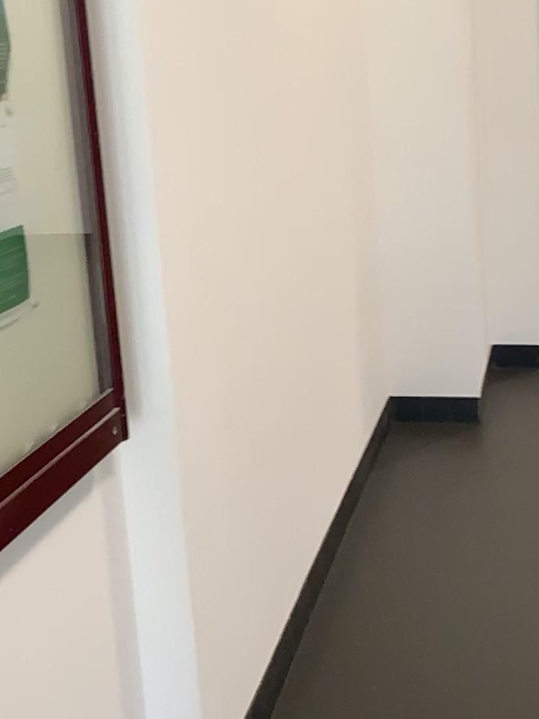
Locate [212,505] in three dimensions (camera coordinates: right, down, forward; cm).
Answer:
(-11, 28, 244)

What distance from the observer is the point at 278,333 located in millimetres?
2986

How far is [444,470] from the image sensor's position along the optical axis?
4082 millimetres

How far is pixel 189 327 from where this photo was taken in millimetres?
2315

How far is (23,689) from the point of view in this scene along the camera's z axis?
6.20 ft

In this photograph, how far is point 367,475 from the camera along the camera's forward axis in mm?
4020

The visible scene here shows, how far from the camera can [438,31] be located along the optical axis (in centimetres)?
429

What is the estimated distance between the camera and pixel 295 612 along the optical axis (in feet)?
10.2

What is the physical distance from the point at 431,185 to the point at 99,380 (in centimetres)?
254

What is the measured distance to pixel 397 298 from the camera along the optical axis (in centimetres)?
442

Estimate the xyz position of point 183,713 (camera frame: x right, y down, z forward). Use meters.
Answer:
(-0.16, 0.63, 2.32)

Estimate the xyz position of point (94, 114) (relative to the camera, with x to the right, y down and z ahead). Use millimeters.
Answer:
(-285, -399, 2028)

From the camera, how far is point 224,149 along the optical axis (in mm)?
2544
